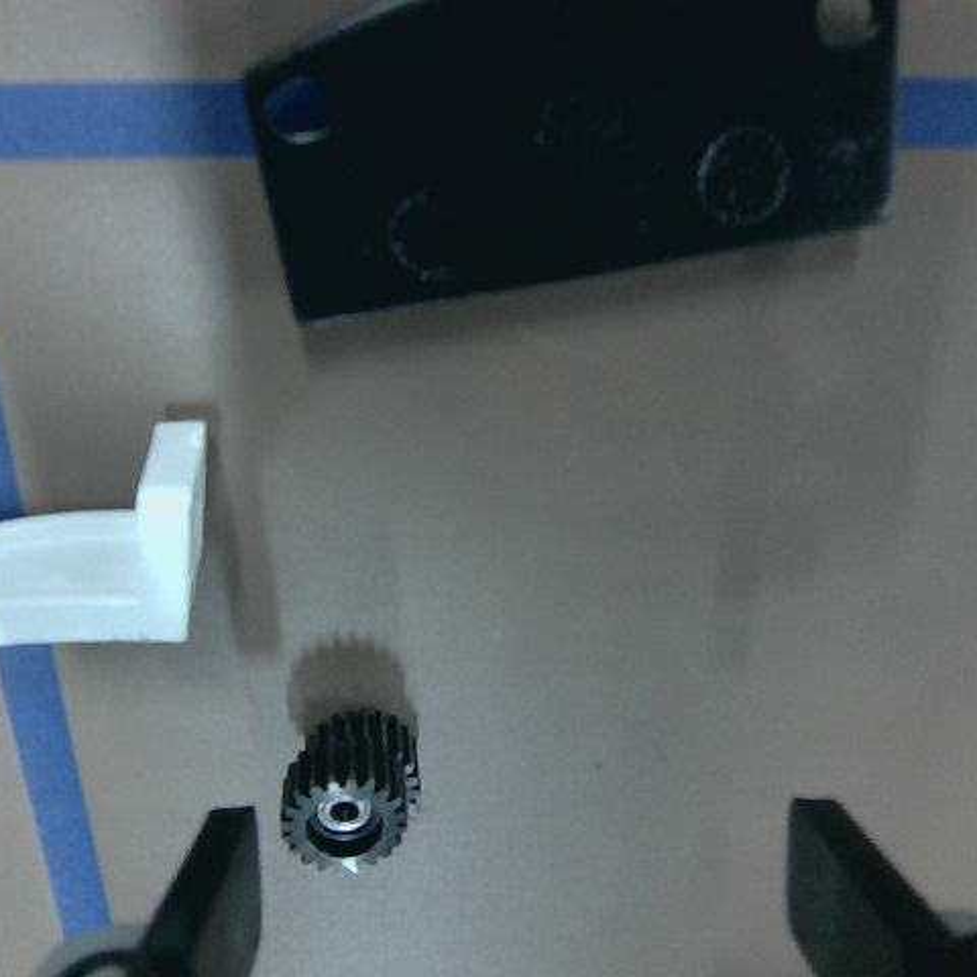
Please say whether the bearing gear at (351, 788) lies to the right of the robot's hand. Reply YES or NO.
NO

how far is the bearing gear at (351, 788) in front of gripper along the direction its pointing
0.6 cm ahead.

